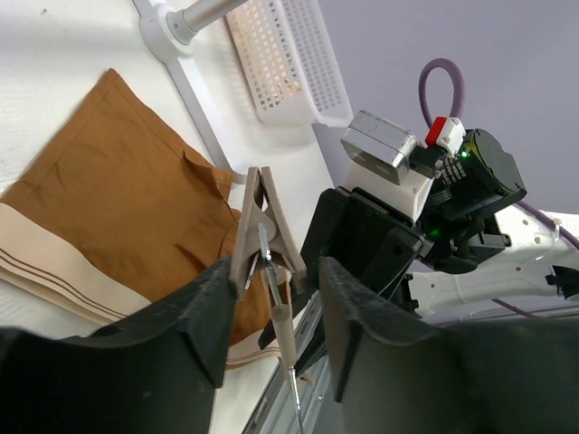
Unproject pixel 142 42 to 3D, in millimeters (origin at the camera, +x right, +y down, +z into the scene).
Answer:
(-158, -191, 371)

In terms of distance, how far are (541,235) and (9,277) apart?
0.461m

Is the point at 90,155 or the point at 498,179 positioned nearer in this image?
the point at 498,179

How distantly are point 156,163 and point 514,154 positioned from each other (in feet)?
2.315

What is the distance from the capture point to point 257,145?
54.9cm

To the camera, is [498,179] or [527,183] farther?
[527,183]

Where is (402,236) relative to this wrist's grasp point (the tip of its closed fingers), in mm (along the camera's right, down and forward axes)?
(77, -7, 79)

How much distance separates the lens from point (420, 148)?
8.24 inches

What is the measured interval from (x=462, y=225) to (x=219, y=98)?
0.348m

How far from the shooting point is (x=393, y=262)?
0.760ft

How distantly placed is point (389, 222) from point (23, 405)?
0.219 meters

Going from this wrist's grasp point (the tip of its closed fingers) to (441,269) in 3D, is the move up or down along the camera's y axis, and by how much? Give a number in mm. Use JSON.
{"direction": "down", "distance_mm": 30}

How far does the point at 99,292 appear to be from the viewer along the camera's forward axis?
10.09 inches

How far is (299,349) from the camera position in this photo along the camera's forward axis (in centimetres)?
49.4

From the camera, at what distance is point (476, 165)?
10.07 inches

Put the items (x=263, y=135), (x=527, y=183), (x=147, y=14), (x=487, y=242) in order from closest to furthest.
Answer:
(x=487, y=242), (x=147, y=14), (x=263, y=135), (x=527, y=183)

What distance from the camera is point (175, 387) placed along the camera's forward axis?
0.068m

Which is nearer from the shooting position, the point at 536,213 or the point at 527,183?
the point at 536,213

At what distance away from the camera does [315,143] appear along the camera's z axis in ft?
2.632

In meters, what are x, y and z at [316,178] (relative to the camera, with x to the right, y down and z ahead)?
(0.050, -0.091, 0.743)

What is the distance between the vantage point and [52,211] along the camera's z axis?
24.2cm

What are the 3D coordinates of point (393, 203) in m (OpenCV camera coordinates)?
(0.070, -0.013, 0.244)

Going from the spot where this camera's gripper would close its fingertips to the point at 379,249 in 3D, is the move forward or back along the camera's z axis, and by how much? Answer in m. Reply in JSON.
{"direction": "forward", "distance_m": 0.086}

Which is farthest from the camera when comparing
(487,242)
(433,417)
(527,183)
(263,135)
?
(527,183)

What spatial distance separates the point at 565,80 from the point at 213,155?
67.1 cm

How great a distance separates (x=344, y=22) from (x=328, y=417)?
0.758 meters

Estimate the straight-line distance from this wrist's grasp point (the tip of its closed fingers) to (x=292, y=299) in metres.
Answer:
0.111
